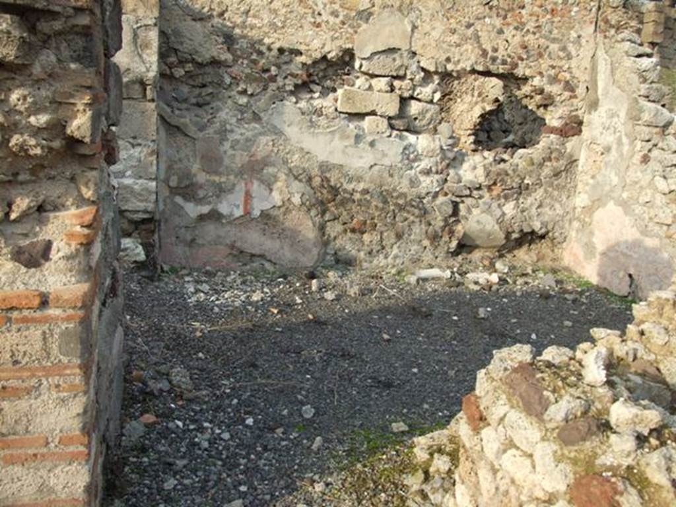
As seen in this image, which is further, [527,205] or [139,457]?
[527,205]

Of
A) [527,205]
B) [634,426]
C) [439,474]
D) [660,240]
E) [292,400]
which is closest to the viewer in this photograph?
[634,426]

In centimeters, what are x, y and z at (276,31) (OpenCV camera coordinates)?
(-51, -182, 532)

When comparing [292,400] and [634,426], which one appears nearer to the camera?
[634,426]

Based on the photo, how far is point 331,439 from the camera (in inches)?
118

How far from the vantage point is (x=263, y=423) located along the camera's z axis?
10.1 feet

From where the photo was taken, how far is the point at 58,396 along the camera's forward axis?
205 cm

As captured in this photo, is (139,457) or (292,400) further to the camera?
(292,400)

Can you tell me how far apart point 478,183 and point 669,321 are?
316 cm

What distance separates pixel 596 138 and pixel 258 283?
322cm

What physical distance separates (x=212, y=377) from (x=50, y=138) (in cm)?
178

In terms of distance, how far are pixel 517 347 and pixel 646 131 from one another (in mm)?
3534

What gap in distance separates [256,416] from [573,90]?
4331 millimetres

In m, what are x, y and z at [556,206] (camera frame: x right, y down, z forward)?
(2.03, -0.44, 6.03)

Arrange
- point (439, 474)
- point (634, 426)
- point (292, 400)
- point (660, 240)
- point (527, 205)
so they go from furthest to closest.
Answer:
point (527, 205)
point (660, 240)
point (292, 400)
point (439, 474)
point (634, 426)

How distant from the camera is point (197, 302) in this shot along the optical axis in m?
4.61

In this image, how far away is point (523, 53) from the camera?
18.8ft

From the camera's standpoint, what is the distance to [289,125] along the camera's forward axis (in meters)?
5.43

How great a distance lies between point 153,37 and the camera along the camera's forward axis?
187 inches

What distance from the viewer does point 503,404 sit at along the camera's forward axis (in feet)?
7.26

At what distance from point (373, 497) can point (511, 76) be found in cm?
435

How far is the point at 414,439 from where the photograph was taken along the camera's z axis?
9.48 ft

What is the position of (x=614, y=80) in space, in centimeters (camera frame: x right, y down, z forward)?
(234, -146, 549)
